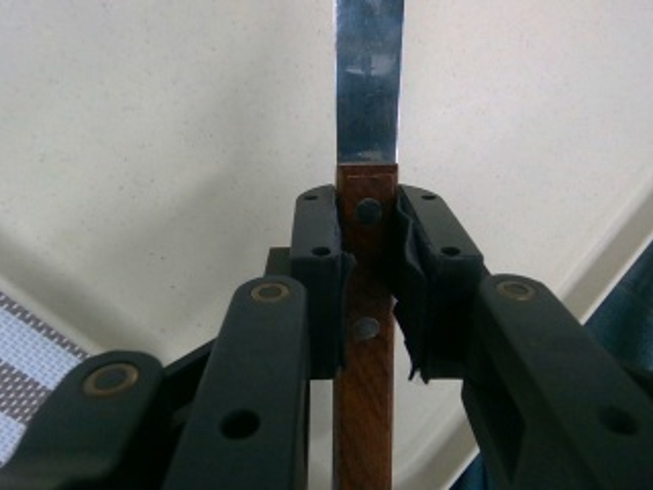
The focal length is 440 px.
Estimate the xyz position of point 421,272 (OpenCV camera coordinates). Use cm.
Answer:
(1.8, 0.5, 8.3)

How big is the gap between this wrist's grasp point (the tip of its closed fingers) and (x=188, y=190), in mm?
49

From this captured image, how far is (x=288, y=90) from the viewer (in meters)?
0.129

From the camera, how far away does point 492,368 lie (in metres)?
0.072

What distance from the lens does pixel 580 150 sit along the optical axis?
6.70 inches

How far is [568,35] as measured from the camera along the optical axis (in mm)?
160

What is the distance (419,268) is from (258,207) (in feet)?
0.206

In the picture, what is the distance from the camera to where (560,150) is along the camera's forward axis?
0.546ft

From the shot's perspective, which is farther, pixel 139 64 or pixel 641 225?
pixel 641 225

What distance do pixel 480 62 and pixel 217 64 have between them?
3.46 inches

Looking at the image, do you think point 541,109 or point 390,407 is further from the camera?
point 541,109

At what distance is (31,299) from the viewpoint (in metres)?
0.116

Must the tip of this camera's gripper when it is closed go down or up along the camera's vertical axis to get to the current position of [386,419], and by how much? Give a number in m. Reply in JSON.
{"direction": "down", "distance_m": 0.045}

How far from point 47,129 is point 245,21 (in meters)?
0.059

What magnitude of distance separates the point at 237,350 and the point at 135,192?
76 millimetres

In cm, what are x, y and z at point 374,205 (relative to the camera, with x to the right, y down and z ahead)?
(1.1, -0.9, 9.7)

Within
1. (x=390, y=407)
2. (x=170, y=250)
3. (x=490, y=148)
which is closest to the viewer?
(x=390, y=407)

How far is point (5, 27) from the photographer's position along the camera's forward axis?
0.105m

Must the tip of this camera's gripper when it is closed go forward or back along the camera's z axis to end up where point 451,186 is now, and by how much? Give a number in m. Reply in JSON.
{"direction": "forward", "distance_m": 0.045}

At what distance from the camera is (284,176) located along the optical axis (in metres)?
0.133

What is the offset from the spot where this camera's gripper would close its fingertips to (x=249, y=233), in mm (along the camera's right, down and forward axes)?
(-29, 1, 25)

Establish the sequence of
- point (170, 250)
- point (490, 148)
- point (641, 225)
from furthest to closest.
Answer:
point (641, 225)
point (490, 148)
point (170, 250)

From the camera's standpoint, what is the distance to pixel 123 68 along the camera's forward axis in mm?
114

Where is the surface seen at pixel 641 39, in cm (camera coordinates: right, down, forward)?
(12.5, -8.2, 17.2)

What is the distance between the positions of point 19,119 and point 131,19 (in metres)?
0.037

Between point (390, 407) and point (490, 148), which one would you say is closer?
point (390, 407)

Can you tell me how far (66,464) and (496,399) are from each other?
0.200ft
